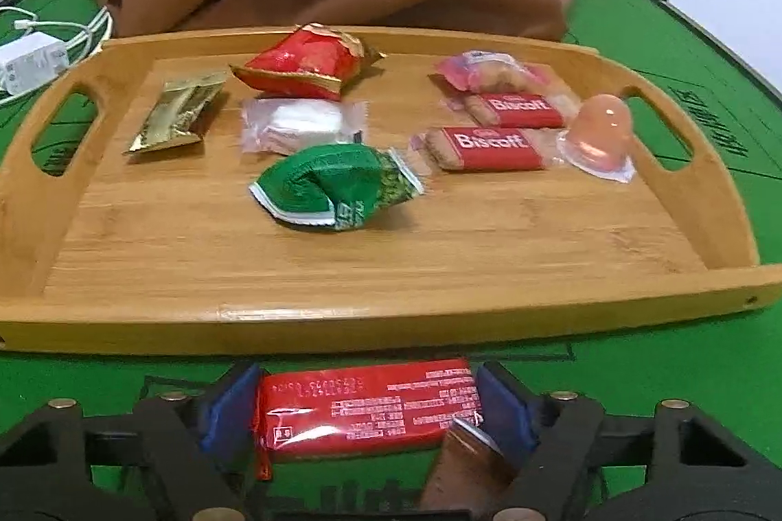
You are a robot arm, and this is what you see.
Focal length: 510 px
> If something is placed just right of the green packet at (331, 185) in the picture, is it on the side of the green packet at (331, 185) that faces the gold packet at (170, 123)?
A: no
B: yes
A
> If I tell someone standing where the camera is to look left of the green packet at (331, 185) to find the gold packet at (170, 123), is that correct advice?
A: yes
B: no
A
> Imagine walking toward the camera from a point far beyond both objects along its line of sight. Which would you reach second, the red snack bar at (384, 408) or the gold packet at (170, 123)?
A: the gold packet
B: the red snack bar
B
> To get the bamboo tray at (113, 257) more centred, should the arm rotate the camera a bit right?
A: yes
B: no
B
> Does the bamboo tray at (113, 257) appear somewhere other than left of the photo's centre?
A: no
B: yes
A
